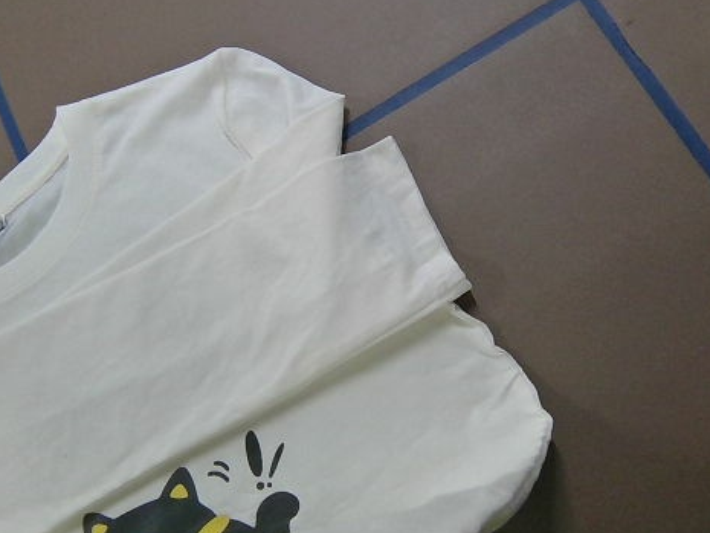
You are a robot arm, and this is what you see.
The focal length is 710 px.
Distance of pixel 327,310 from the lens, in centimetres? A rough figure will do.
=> Roughly 45 centimetres.
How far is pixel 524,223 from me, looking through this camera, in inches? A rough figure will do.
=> Roughly 17 inches.
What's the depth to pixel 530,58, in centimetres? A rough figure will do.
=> Roughly 46 centimetres.
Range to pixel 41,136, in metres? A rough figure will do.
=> Roughly 0.54 metres.
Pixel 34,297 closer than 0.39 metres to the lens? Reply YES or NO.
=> NO.
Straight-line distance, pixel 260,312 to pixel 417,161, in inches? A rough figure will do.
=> Roughly 6 inches.
